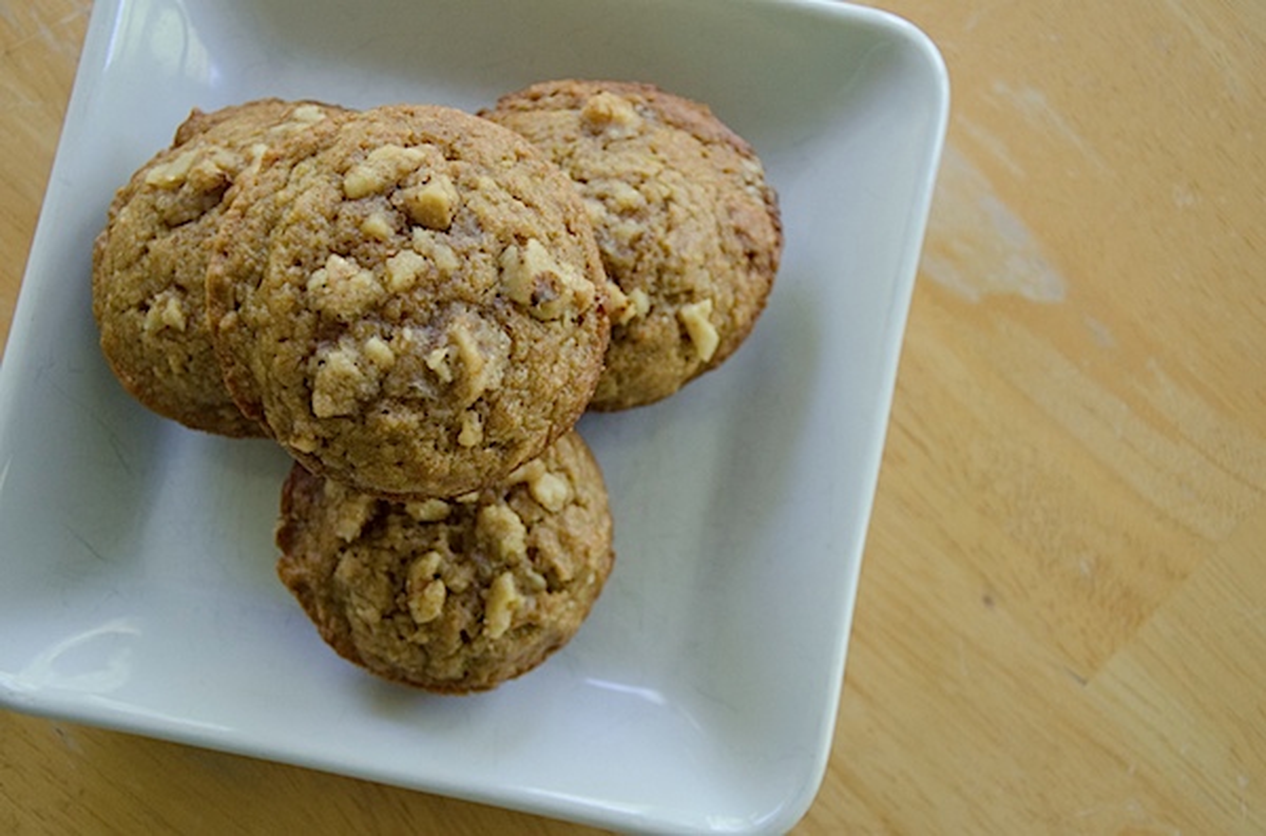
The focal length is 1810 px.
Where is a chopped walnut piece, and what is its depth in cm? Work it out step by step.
Pixel: (543, 281)
Edges: (501, 256), (587, 309)
Span in pixels = sqrt((587 - 501)^2 + (309 - 256)^2) = 101 px
Real span: about 1.7 cm
Depth = focal length * real span / span in pixels = 1810 * 1.7 / 101 = 30.5 cm
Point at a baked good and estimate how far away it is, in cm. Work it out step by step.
Pixel: (410, 300)
Edges: (233, 207), (587, 397)
Span in pixels = sqrt((587 - 233)^2 + (397 - 207)^2) = 402 px
Real span: about 6.9 cm
Depth = focal length * real span / span in pixels = 1810 * 6.9 / 402 = 31.1 cm
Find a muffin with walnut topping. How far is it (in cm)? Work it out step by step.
Pixel: (450, 571)
Edges: (290, 587), (610, 554)
Span in pixels = sqrt((610 - 290)^2 + (587 - 554)^2) = 322 px
Real span: about 6.3 cm
Depth = focal length * real span / span in pixels = 1810 * 6.3 / 322 = 35.4 cm
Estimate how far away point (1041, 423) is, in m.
0.41
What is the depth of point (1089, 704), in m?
0.41
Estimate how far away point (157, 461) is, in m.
0.39
